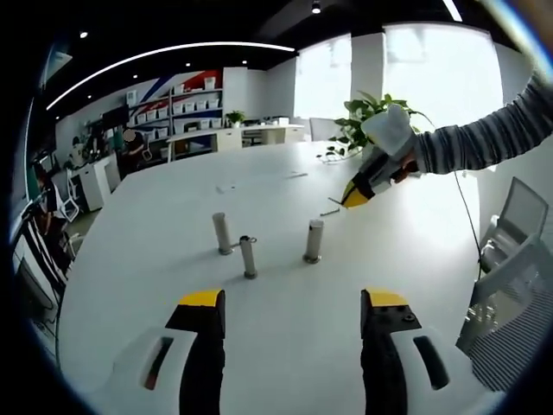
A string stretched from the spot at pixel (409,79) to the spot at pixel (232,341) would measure 303.7 cm.
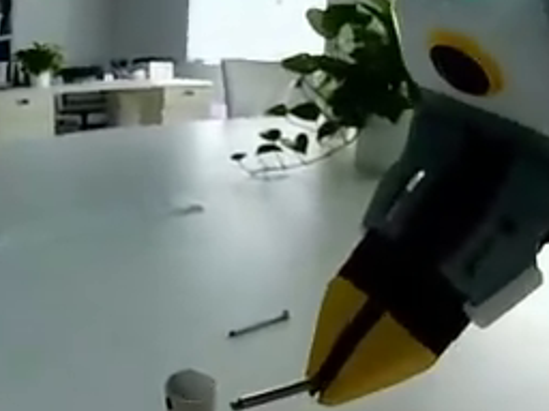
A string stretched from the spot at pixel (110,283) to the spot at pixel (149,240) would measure 9.7 cm.
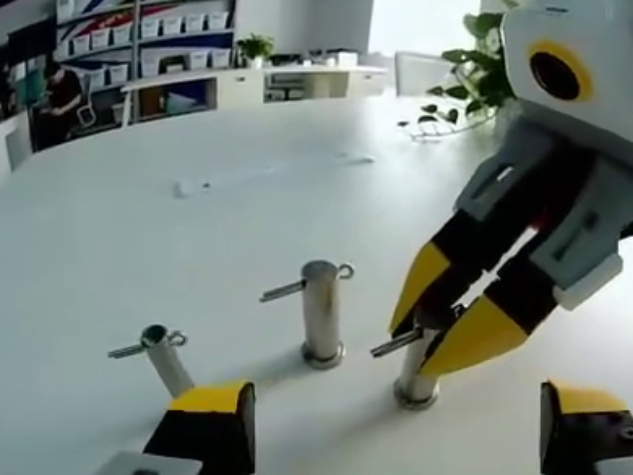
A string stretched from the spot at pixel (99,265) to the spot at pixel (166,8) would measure 517.7 cm.
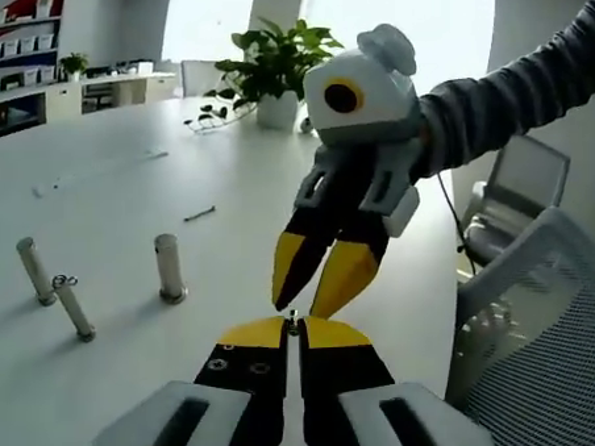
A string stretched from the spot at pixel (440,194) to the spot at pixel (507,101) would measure 39.2 cm.
